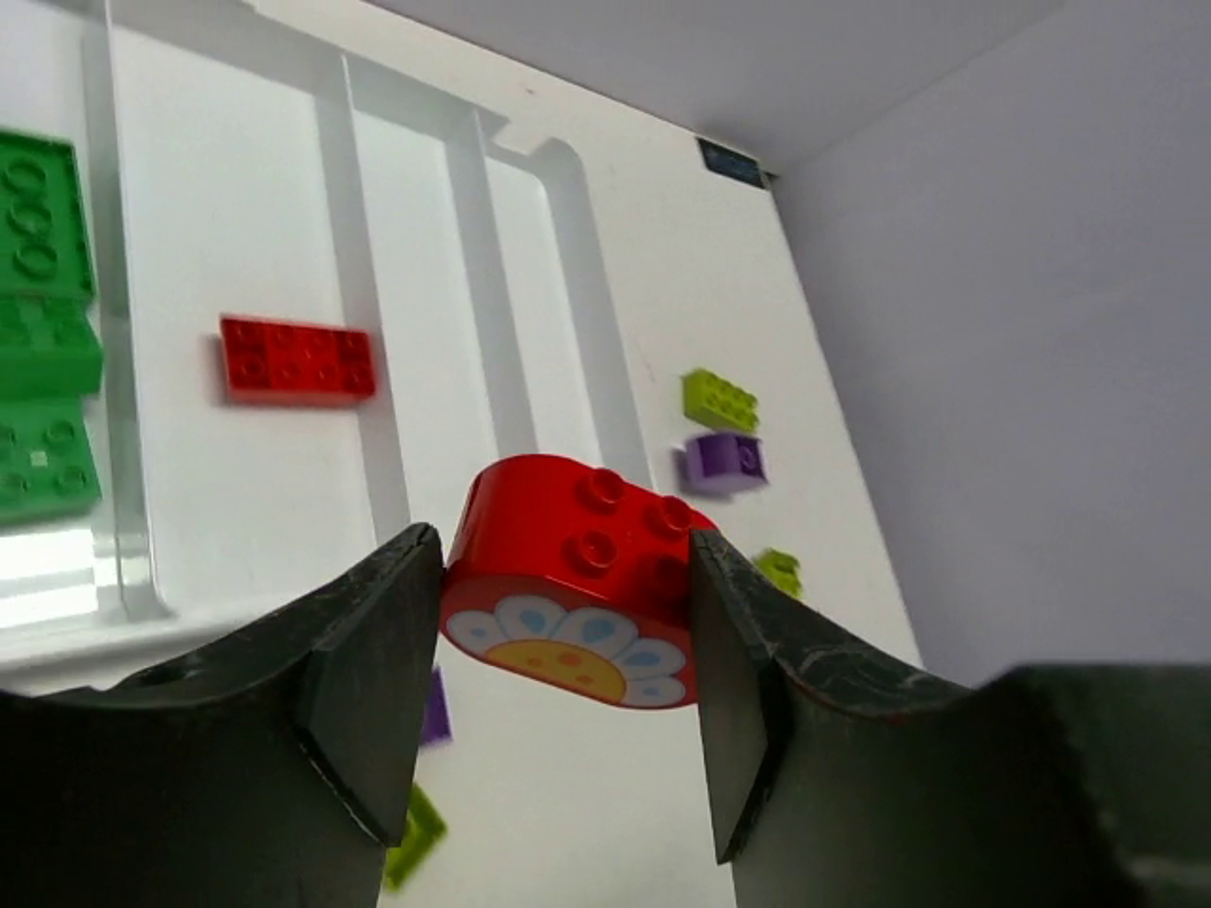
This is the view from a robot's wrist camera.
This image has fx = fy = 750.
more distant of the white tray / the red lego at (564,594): The white tray.
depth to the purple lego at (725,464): 19.1 inches.
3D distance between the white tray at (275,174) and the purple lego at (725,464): 12.0 inches.
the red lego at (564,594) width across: 1.7 inches.
